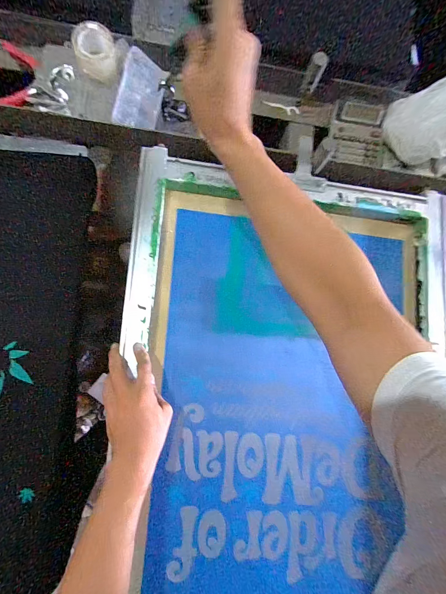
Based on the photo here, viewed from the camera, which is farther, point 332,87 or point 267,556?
point 332,87

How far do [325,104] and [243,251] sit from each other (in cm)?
32.0

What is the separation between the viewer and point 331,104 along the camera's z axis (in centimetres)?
54.8

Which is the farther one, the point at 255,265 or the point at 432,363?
the point at 255,265

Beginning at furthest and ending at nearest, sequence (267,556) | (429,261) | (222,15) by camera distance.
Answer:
(429,261) → (267,556) → (222,15)

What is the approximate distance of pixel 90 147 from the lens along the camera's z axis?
0.46m

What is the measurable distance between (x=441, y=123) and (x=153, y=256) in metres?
0.51

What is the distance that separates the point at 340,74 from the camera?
52.4 centimetres

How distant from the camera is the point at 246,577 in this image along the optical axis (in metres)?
0.34

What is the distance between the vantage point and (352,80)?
527mm

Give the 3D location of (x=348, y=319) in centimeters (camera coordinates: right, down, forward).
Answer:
(12.4, 2.7, 28.4)

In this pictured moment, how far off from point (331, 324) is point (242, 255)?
0.20 m

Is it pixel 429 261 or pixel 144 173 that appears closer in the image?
pixel 144 173

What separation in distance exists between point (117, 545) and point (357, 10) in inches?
31.24

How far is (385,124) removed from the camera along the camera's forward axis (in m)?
0.55

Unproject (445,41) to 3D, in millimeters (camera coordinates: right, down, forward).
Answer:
(613, -699, 927)

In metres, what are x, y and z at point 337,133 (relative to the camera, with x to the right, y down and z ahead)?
(0.202, -0.288, 0.556)

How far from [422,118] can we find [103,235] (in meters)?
0.58

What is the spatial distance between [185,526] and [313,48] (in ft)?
2.56

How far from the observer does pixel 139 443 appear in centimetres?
29.2

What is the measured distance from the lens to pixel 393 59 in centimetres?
50.9

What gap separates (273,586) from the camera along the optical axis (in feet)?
1.14

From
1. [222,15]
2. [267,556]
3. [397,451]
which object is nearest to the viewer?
[397,451]
